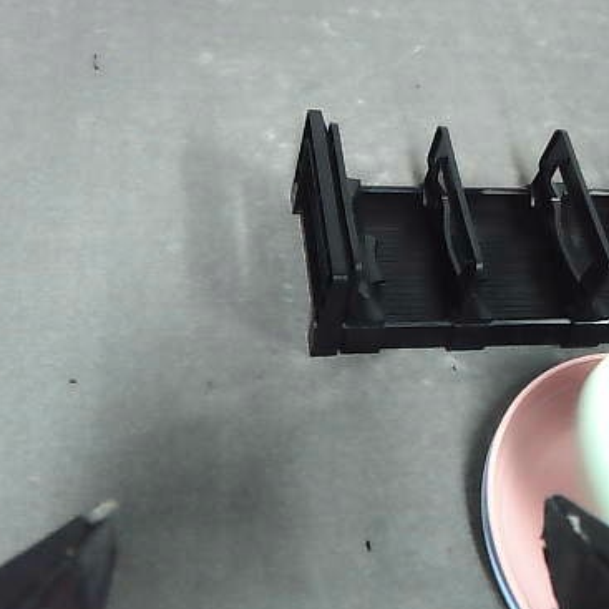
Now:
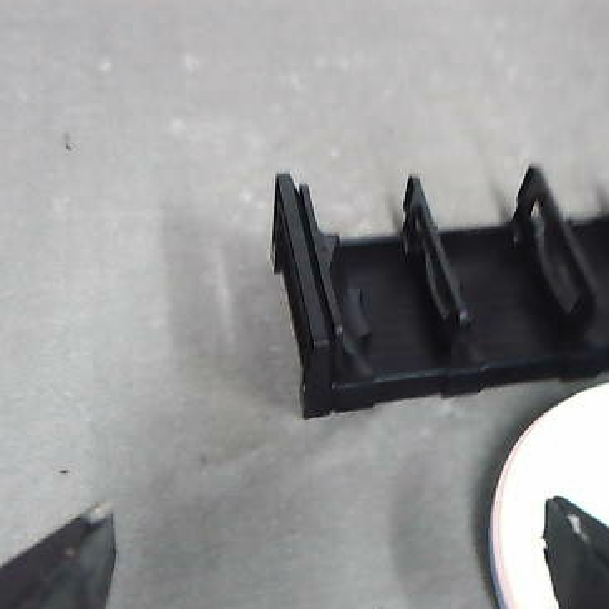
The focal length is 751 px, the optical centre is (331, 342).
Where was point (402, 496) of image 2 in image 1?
[399, 439]
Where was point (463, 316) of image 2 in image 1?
[480, 268]
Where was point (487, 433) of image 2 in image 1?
[486, 388]
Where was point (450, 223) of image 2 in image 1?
[470, 181]
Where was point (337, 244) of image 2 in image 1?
[358, 189]
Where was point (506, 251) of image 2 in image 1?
[523, 213]
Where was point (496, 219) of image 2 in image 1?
[515, 183]
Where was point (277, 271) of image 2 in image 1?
[296, 210]
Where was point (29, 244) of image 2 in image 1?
[50, 158]
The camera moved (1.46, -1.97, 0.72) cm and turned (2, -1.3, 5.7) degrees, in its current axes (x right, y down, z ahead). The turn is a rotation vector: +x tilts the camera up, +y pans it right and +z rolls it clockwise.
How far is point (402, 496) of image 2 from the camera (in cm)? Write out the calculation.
Same point in image 1: (399, 439)
Lens distortion: small
Corrected for the turn = (399, 439) rotated by (-2, 1.3, -5.7) degrees = (427, 458)
Shift in y = 458 − 496 = -38 px
Pixels from centre = 458 − 342 = 116 px
Depth = (focal length × move down − pixels from centre × move ahead) ÷ shift = (751 × (-1.97) − 116 × 0.72) ÷ (-38) = (-1479.47 − 83.52) ÷ (-38) = -1562.99 ÷ (-38) = 41.1 cm
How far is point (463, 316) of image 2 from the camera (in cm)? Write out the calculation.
Same point in image 1: (480, 268)
Lens distortion: small
Corrected for the turn = (480, 268) rotated by (-2, 1.3, -5.7) degrees = (490, 279)
Shift in y = 279 − 316 = -37 px
Pixels from centre = 279 − 342 = -63 px
Depth = (focal length × move down − pixels from centre × move ahead) ÷ shift = (751 × (-1.97) − (-63) × 0.72) ÷ (-37) = (-1479.47 − (-45.36)) ÷ (-37) = -1434.11 ÷ (-37) = 38.8 cm
